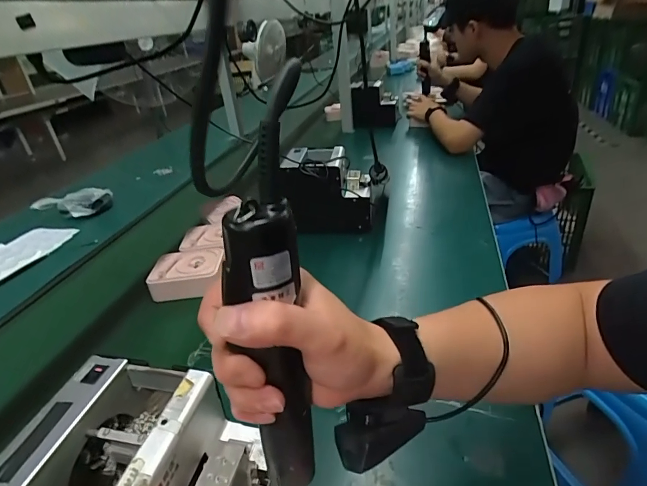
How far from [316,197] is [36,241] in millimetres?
695

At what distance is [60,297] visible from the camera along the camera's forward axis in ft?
2.570

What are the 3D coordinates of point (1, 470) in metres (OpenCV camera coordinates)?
(-0.225, 0.159, 0.282)

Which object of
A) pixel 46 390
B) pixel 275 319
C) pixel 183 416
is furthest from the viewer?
pixel 46 390

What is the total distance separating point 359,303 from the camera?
856mm

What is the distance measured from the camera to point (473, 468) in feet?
1.364

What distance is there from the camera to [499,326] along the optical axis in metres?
0.317

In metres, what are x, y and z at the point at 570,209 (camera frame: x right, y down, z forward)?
(1.030, -0.140, 1.690)

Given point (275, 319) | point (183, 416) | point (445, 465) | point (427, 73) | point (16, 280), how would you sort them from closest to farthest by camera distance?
point (275, 319) → point (183, 416) → point (445, 465) → point (16, 280) → point (427, 73)

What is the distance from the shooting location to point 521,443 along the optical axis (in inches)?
16.63

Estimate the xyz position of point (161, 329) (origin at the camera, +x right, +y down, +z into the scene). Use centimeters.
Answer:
(-29.1, 15.5, 72.8)

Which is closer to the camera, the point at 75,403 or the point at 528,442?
the point at 75,403

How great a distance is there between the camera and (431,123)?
1.388m

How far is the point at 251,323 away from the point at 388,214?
0.788 meters

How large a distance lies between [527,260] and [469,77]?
94.4cm

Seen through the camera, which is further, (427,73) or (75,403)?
(427,73)

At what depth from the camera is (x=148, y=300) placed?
2.344 feet

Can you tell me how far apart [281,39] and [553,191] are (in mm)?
2016

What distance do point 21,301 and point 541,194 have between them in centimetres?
141.1

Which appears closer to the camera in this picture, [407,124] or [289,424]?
[289,424]

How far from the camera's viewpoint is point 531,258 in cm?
164.6

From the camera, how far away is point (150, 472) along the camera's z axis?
0.280 metres

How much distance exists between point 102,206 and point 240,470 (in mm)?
948
